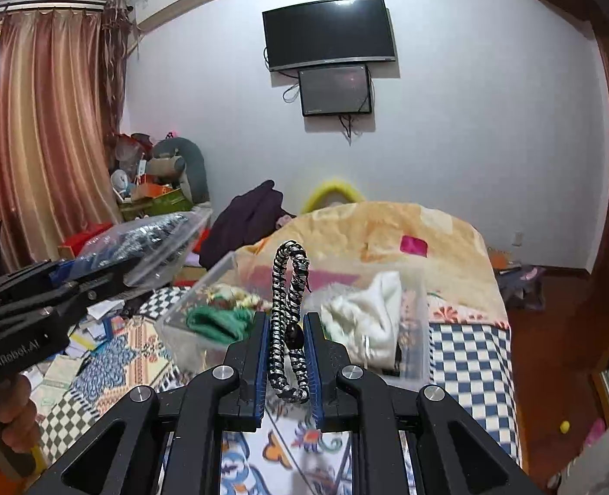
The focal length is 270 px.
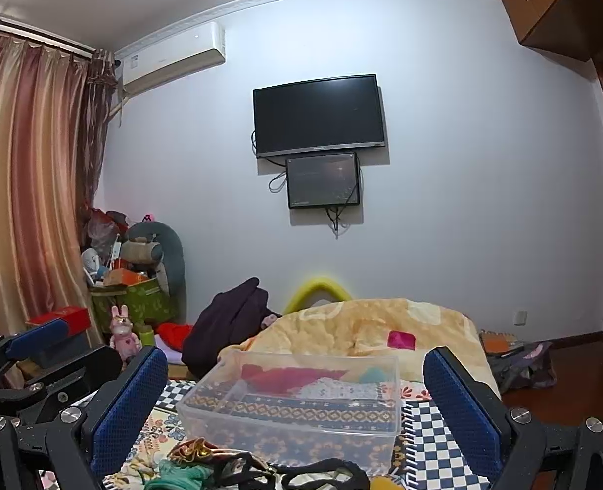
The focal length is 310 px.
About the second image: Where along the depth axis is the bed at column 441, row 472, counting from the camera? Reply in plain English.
Relative to the camera, the bed at column 441, row 472 sits at a depth of 24.3 centimeters.
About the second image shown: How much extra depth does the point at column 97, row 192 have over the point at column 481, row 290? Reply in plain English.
The point at column 97, row 192 is more remote from the camera than the point at column 481, row 290 by 44.8 centimeters.
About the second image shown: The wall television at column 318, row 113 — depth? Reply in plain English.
The wall television at column 318, row 113 sits 160.3 centimeters from the camera.
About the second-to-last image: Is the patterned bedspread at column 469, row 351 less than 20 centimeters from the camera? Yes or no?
no
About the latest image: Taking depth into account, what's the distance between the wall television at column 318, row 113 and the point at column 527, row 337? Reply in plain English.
The vector from the wall television at column 318, row 113 to the point at column 527, row 337 has a length of 189.1 centimeters.
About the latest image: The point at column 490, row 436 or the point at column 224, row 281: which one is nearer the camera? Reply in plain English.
For the point at column 490, row 436 versus the point at column 224, row 281, closer to the camera is the point at column 490, row 436.
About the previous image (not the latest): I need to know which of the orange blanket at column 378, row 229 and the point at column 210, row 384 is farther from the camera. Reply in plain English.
Seen from the camera, of the orange blanket at column 378, row 229 and the point at column 210, row 384 the further one is the orange blanket at column 378, row 229.
